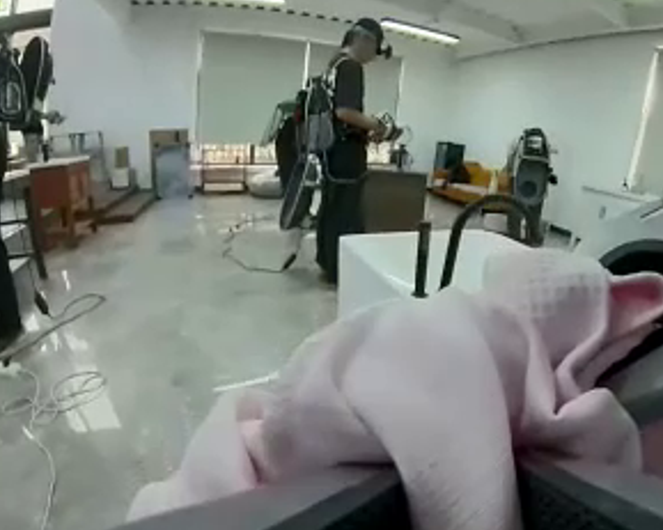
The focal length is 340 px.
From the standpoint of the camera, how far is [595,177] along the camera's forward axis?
3.308m

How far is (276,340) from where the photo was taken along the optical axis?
1745 mm

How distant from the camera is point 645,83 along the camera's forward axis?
8.237 ft

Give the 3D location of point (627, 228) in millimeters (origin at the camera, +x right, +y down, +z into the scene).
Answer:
(130, -19, 117)

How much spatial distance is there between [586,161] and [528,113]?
125.7 cm

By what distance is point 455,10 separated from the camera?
12.435 ft

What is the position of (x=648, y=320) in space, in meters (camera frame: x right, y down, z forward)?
(0.100, 0.018, 0.079)

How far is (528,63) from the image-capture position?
408.1cm

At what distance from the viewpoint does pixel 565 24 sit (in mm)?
3245

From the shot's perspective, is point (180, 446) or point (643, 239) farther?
point (180, 446)

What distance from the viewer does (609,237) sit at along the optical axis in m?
0.123

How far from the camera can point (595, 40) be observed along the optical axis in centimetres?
302.2

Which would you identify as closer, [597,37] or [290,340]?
[290,340]

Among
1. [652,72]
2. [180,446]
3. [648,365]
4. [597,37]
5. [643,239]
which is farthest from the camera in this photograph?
[597,37]

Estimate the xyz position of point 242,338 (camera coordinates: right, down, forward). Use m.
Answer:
(-0.448, 0.354, 1.774)

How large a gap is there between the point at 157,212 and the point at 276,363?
3.718m

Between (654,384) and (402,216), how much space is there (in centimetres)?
232.6

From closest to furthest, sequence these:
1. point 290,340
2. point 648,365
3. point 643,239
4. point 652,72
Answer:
point 648,365 → point 643,239 → point 290,340 → point 652,72

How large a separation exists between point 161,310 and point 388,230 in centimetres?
148.4

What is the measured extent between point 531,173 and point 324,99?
2205mm

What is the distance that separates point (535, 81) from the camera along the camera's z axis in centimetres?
400.4

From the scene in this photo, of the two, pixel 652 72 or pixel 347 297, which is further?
pixel 652 72

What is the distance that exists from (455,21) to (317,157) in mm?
3552
